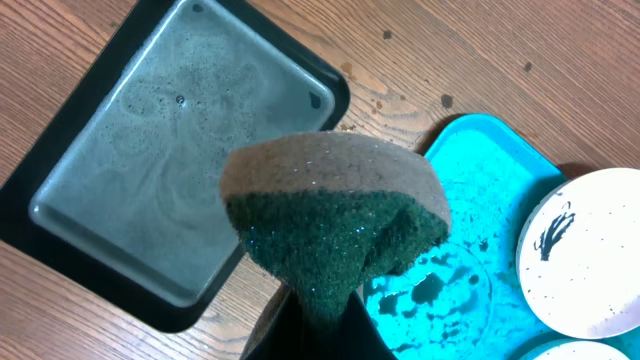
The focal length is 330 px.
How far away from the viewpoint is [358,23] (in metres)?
0.315

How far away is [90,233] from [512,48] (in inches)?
17.81

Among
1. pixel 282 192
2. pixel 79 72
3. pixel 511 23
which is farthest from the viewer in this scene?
pixel 511 23

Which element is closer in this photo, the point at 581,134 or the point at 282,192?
the point at 282,192

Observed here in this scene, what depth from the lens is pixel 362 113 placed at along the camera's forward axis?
0.322 metres

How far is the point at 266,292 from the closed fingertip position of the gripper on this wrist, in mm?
246

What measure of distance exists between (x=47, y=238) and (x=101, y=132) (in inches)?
4.06

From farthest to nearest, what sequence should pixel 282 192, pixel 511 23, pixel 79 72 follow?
pixel 511 23
pixel 79 72
pixel 282 192

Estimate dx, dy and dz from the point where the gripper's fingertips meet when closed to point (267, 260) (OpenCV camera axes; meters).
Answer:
(-0.010, -0.017, -0.026)

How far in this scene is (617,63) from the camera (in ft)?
1.163

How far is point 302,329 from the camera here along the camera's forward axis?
67mm

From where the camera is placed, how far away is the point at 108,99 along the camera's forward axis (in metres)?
0.283

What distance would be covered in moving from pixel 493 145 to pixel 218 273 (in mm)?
305

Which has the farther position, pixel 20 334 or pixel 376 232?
pixel 20 334

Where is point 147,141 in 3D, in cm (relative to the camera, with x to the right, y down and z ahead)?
(-15.6, -3.6, 29.1)

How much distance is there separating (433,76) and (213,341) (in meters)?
0.345

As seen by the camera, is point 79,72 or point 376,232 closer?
point 376,232

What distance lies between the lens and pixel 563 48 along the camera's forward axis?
345 millimetres

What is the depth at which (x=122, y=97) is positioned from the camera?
0.285m

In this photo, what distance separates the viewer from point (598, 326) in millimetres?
358

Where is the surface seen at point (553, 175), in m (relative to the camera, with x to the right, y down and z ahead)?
(0.245, -0.006, 0.339)

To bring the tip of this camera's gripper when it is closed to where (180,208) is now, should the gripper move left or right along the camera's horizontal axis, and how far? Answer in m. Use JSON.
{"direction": "left", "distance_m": 0.129}

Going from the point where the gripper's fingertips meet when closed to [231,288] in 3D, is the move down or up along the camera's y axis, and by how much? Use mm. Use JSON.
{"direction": "down", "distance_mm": 72}

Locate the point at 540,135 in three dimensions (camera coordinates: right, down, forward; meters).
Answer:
(0.238, -0.050, 0.349)

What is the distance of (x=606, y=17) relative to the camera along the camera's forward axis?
1.145ft

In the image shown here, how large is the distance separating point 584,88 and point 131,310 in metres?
0.502

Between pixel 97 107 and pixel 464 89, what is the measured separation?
348 millimetres
